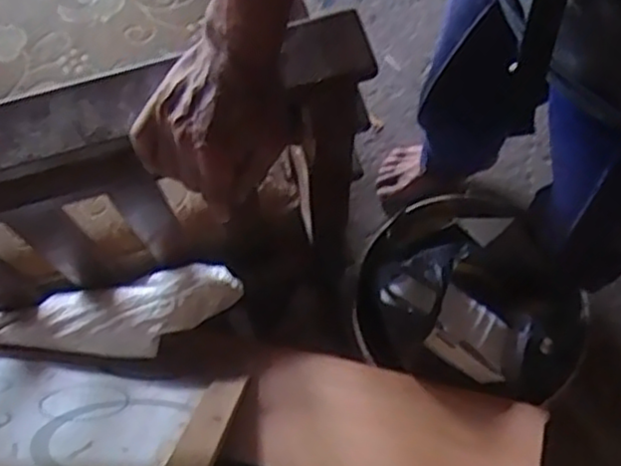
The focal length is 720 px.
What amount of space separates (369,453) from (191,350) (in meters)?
0.288

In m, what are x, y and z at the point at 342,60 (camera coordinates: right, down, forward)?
(0.026, -0.138, 0.579)

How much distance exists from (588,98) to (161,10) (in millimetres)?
661

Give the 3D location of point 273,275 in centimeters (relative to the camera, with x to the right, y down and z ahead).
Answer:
(-5.3, 6.0, 101.9)

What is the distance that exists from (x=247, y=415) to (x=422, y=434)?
0.206m

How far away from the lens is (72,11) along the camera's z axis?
1025 millimetres

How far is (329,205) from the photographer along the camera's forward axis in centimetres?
80.2

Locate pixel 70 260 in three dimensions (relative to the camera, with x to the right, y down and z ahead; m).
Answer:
(-0.297, 0.034, 0.889)

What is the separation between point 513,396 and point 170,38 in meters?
0.653

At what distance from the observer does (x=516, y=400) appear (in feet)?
2.818

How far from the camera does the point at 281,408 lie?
86.9cm

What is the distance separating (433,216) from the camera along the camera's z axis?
1016 mm

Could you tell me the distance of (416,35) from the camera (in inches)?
59.63

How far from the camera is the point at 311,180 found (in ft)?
2.423

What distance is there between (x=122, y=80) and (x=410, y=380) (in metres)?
0.518

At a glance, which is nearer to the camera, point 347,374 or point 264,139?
point 264,139

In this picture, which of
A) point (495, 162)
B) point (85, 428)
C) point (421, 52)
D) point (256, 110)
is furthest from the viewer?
point (421, 52)

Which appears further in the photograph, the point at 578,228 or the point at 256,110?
the point at 578,228

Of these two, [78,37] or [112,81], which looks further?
[78,37]

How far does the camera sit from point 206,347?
99.1cm

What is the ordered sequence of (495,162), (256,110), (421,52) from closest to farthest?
1. (256,110)
2. (495,162)
3. (421,52)

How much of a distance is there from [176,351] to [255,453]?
0.688 feet

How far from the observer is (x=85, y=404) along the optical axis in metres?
0.768
